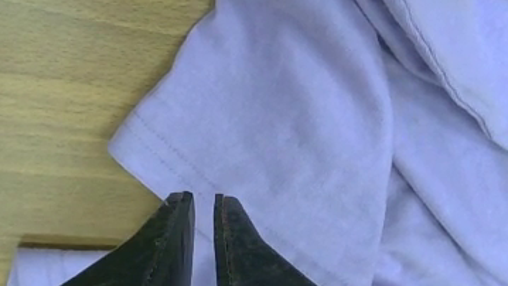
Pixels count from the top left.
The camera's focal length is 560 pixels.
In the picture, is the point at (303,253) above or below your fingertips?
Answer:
below
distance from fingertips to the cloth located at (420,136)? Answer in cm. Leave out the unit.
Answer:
14.9
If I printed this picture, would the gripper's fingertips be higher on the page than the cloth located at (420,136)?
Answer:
no
